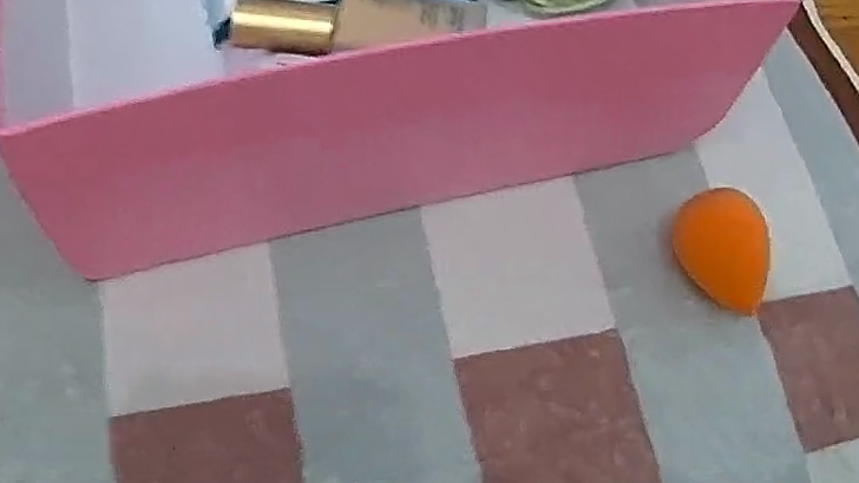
With 12 o'clock as straight ahead, which is closer to the direction of the sponge for a viewer at the camera looking where it looks: 3 o'clock or 9 o'clock? -> 3 o'clock
From the point of view of a person staring straight into this camera, is the sponge toward their right or left? -> Left
